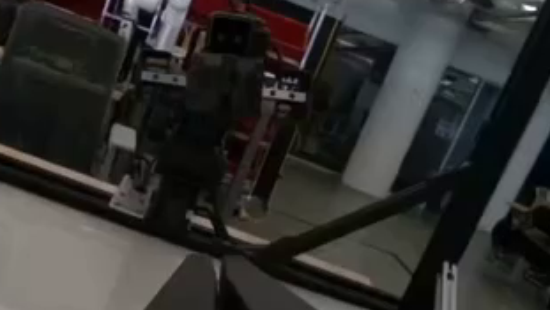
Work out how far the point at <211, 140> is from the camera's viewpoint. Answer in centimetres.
About 73.5 centimetres from the camera.
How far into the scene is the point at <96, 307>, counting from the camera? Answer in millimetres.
Somewhere near 502 millimetres.
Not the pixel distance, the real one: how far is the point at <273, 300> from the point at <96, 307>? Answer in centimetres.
Approximately 46.3 centimetres.
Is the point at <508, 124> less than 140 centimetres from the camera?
Yes.
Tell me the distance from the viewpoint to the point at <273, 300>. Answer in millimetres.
85 millimetres, roughly.
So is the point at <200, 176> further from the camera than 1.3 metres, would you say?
No.
